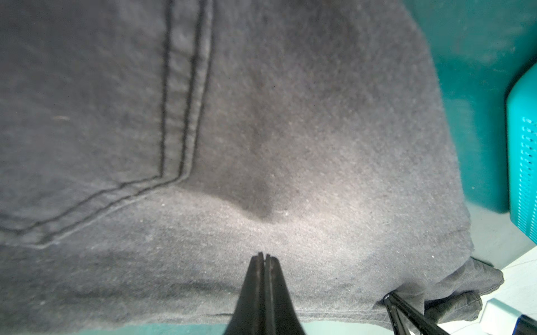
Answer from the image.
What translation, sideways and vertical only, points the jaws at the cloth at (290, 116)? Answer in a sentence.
The sideways and vertical offset from the gripper's axis to the cloth at (290, 116) is 1.1 cm to the right and 6.7 cm up.

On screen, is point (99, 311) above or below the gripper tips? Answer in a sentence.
In the photo, point (99, 311) is below the gripper tips.

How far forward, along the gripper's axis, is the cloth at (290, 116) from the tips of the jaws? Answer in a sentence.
The forward offset of the cloth at (290, 116) from the gripper's fingertips along the gripper's axis is 2.4 cm.

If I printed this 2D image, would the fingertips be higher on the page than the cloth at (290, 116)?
No.

